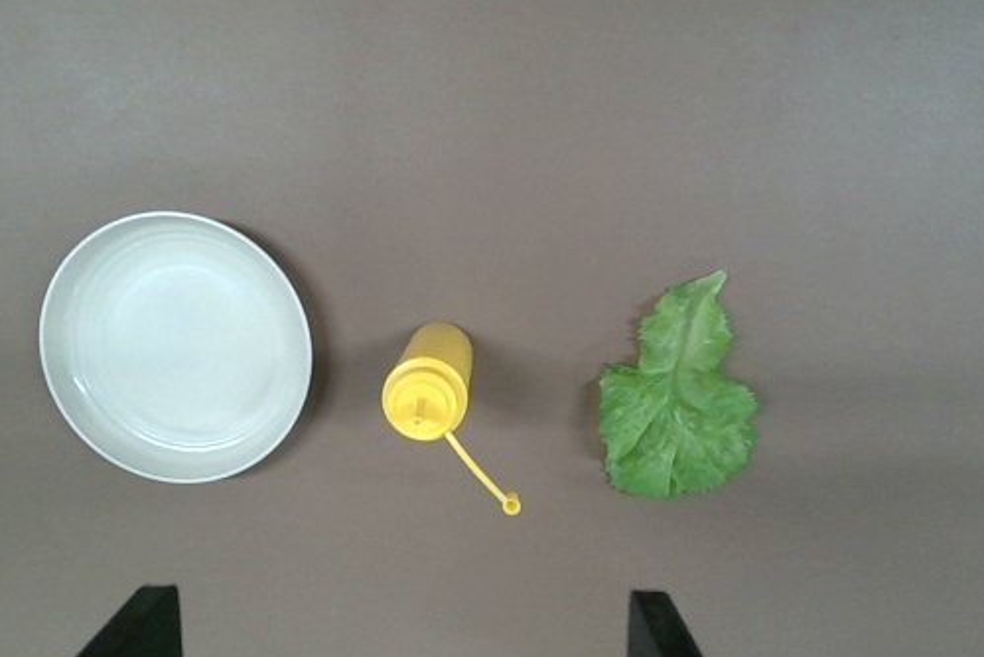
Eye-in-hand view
If the plate at column 174, row 326 were pushed sideways toward the image's middle, would it go right or left?
A) right
B) left
-> A
If a sheet slid horizontally across the camera's lens and covered the yellow squeeze bottle at column 428, row 381 before the leaf at column 675, row 425, which side did it come in from, right or left?
A) right
B) left
-> B
Poking the yellow squeeze bottle at column 428, row 381 so it drifts away from the leaf at column 675, row 425: left or right side, as the camera sees it?
A) left
B) right
-> B
Sorting the image centre and the plate at column 174, row 326 by x descending, which comes first, the object or the centre?
A) the centre
B) the object
-> A
